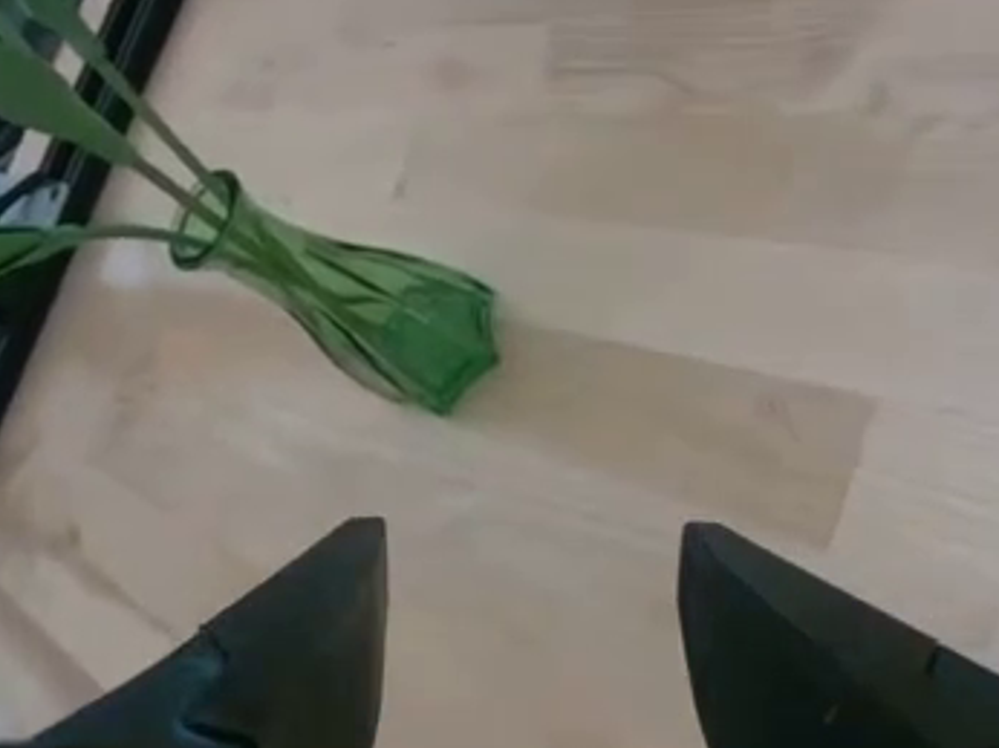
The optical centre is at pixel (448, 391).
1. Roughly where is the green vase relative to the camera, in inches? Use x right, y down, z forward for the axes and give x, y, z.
(-0.8, -1.2, 14.0)
